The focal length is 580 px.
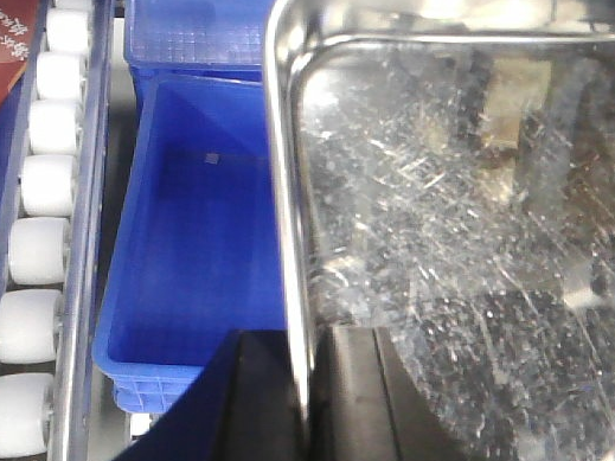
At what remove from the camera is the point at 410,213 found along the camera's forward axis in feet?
0.560

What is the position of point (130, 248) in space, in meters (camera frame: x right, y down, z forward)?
(-0.164, 0.016, 0.545)

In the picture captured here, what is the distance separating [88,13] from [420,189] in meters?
0.290

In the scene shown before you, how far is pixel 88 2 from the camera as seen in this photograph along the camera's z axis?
0.366m

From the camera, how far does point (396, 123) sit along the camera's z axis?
0.181m

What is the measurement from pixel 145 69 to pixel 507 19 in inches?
23.72

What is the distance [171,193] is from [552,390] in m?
0.718

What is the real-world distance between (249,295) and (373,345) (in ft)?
2.303

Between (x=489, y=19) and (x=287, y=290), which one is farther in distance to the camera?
(x=489, y=19)

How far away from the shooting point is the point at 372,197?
0.170 m

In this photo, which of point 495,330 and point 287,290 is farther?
point 495,330

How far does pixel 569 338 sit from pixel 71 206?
232mm

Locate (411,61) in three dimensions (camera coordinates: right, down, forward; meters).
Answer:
(0.035, -0.056, 0.193)

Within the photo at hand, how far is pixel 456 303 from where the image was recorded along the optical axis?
0.550ft

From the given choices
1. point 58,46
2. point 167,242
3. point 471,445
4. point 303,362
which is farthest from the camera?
point 167,242

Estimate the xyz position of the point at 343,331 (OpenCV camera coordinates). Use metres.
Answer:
(0.007, 0.019, 0.112)

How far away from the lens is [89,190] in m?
0.300

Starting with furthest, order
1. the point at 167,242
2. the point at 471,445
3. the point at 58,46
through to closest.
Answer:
the point at 167,242, the point at 58,46, the point at 471,445

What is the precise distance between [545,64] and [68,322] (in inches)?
8.54

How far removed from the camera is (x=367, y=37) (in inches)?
7.60

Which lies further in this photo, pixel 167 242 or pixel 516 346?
pixel 167 242

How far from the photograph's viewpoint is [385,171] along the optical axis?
0.572 feet

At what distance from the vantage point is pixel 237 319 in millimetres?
783
